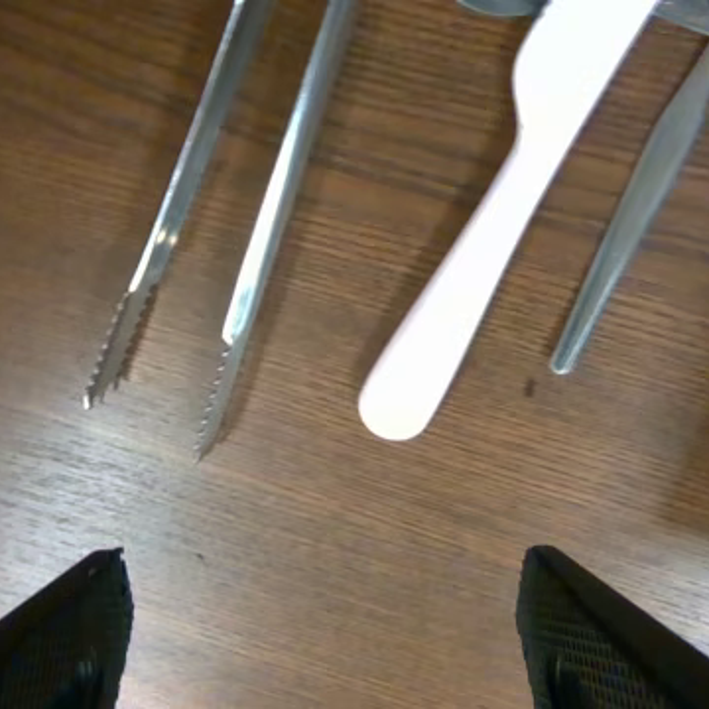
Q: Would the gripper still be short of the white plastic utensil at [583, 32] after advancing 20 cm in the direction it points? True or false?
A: false
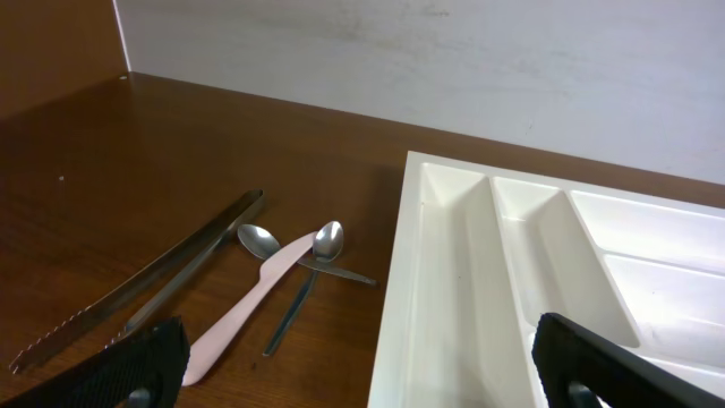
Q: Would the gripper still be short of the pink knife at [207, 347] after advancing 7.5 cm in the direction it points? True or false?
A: true
